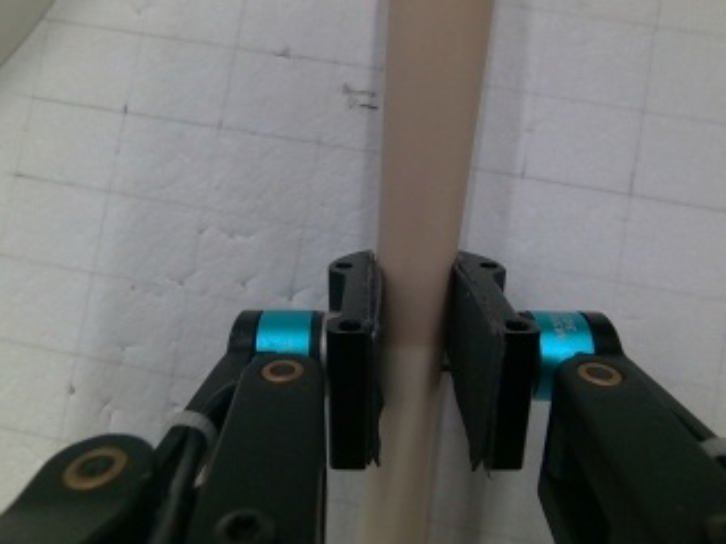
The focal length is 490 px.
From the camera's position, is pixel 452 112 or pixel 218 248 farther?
pixel 218 248

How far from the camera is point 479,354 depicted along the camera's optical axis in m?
0.07

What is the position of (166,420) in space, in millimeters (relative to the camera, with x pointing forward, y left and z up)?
(113, 45, -34)

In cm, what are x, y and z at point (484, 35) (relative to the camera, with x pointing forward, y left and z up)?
(9.9, -2.5, 4.8)

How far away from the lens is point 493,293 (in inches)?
3.09

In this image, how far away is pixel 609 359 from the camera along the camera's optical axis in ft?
0.23

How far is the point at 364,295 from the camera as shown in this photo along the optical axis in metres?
0.08

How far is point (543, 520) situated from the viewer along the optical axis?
0.11 metres

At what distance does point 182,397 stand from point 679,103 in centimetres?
13.1

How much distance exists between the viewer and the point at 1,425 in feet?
0.38

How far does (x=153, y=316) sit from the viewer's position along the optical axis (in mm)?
114

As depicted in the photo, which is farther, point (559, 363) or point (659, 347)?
point (659, 347)

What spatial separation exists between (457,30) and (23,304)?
0.11 meters

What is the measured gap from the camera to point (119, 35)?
11.8cm

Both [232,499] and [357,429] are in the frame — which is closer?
[232,499]

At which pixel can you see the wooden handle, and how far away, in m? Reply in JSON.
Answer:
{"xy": [429, 171], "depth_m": 0.087}

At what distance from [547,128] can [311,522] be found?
0.10 meters
